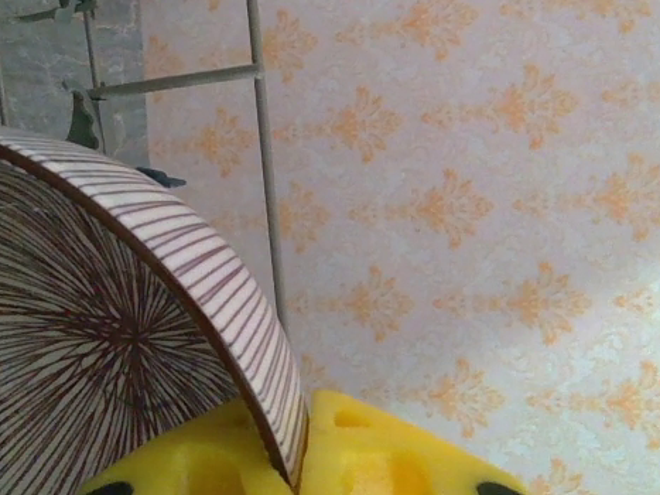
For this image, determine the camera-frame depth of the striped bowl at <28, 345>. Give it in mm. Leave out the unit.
129

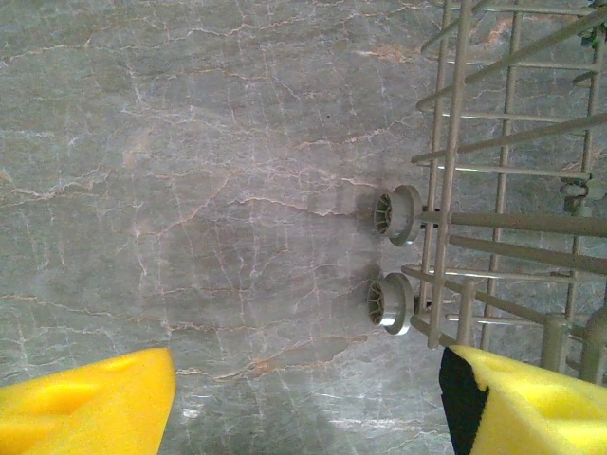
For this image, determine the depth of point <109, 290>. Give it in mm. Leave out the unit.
206

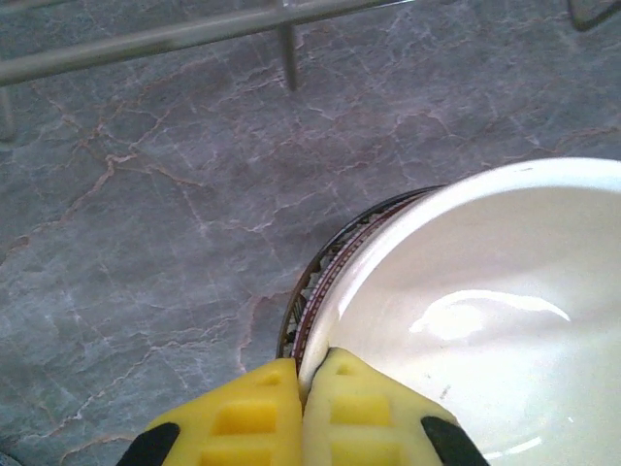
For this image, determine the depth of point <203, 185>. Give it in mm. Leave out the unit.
178

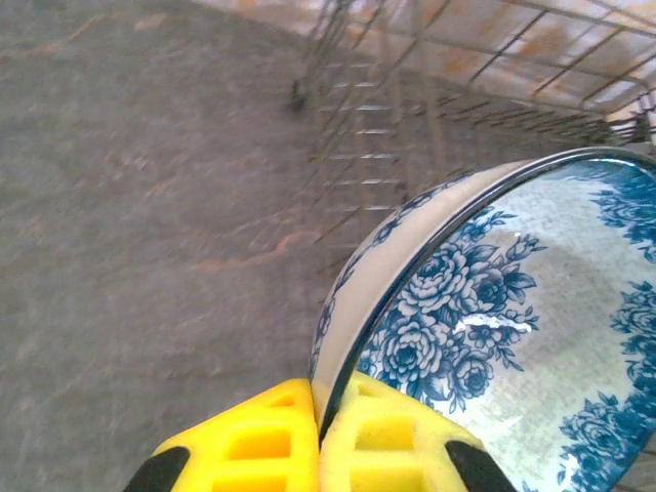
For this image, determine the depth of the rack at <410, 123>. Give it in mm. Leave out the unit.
526

